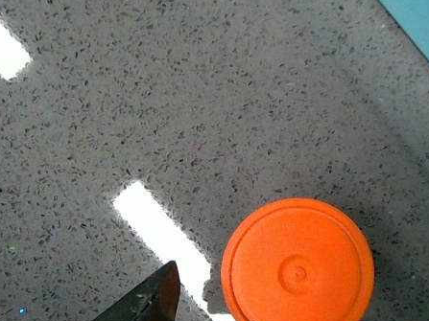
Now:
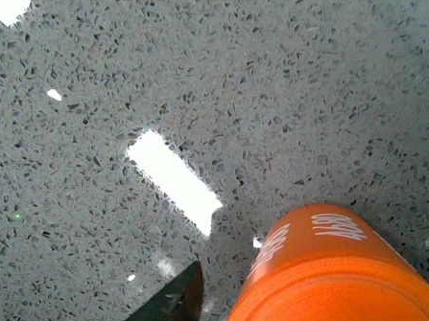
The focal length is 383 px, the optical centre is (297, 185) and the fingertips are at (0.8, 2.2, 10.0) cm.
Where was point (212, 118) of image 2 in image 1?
[216, 143]
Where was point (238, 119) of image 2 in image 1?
[235, 144]
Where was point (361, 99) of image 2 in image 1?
[324, 132]
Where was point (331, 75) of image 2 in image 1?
[303, 115]
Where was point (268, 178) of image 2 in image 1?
[255, 187]
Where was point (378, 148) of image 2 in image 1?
[336, 167]
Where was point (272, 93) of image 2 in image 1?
[260, 126]
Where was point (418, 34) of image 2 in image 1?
[364, 89]
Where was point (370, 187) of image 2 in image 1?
[330, 195]
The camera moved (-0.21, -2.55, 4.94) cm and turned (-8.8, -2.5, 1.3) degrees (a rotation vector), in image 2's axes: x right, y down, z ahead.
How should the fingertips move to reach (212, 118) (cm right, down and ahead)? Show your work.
In image 1: (216, 143)
Lens distortion: small
Without the rotation = (216, 143) rotated by (8.8, 2.5, -1.3) degrees = (230, 84)
Disparity in y = 84 - 118 = -34 px
Pixels from centre = 84 - 185 = -101 px
Depth = (focal length * move down - pixels from centre * move ahead) / disparity = (383 * (-2.55) - (-101) * 4.94) / (-34) = (-976.65 - (-498.94)) / (-34) = -477.71 / (-34) = 14.1 cm
Right of the camera = (x - centre x) * depth / focal length = (212 - 297) * 14.1 / 383 = -3.1 cm
Down from the camera = (y - centre y) * depth / focal length = (118 - 185) * 14.1 / 383 = -2.5 cm
Offset = (right, down, depth) - fingertips = (-3.1, -2.5, 14.1) - (0.8, 2.2, 10.0) = (-3.9, -4.7, 4.1) cm
Between the fingers? no
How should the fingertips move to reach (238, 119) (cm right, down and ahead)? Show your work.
In image 1: (235, 144)
Lens distortion: small
Without the rotation = (235, 144) rotated by (8.8, 2.5, -1.3) degrees = (249, 85)
Disparity in y = 85 - 119 = -34 px
Pixels from centre = 85 - 185 = -100 px
Depth = (focal length * move down - pixels from centre * move ahead) / disparity = (383 * (-2.55) - (-100) * 4.94) / (-34) = (-976.65 - (-494)) / (-34) = -482.65 / (-34) = 14.2 cm
Right of the camera = (x - centre x) * depth / focal length = (238 - 297) * 14.2 / 383 = -2.2 cm
Down from the camera = (y - centre y) * depth / focal length = (119 - 185) * 14.2 / 383 = -2.4 cm
Offset = (right, down, depth) - fingertips = (-2.2, -2.4, 14.2) - (0.8, 2.2, 10.0) = (-3.0, -4.6, 4.2) cm
Between the fingers? no
